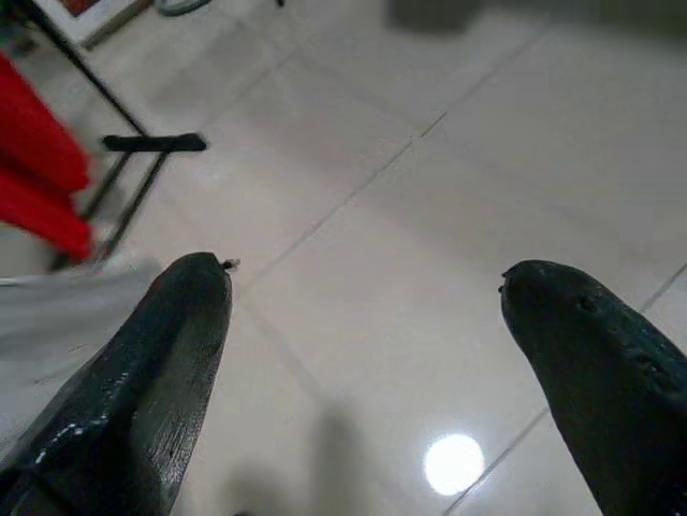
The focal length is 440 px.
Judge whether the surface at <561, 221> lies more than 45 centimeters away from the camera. Yes
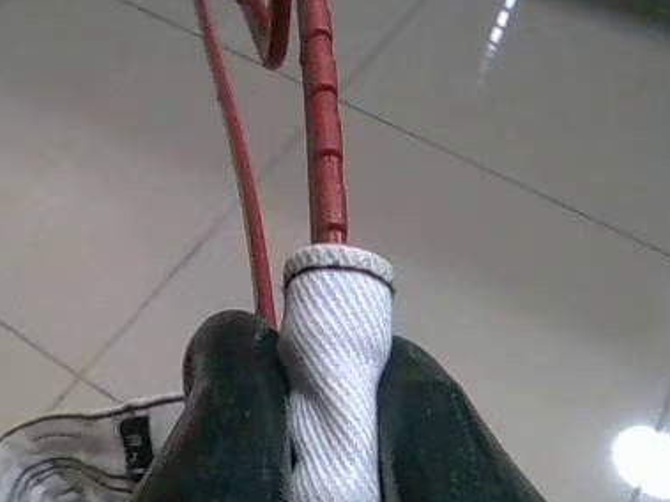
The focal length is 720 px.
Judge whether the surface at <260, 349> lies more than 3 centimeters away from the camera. Yes
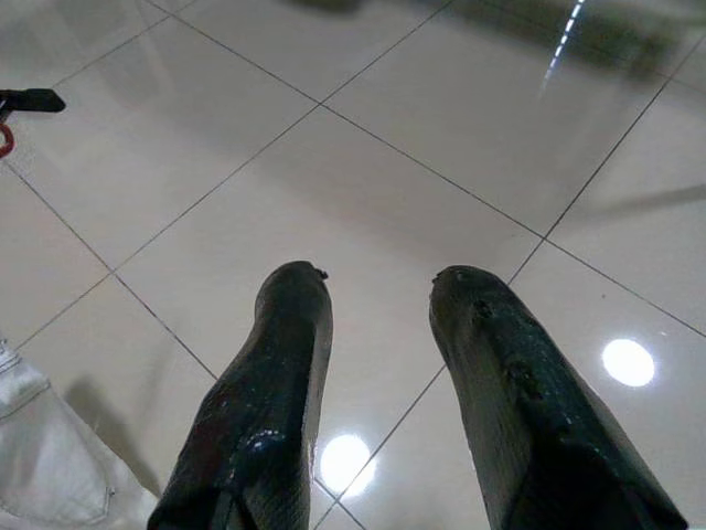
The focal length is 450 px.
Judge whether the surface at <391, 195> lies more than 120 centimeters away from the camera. No
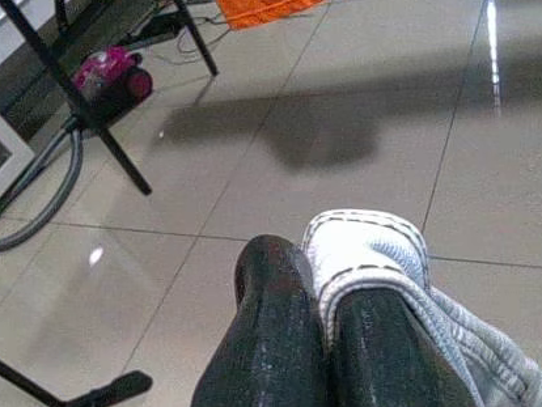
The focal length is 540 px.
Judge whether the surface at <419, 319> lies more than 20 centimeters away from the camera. No
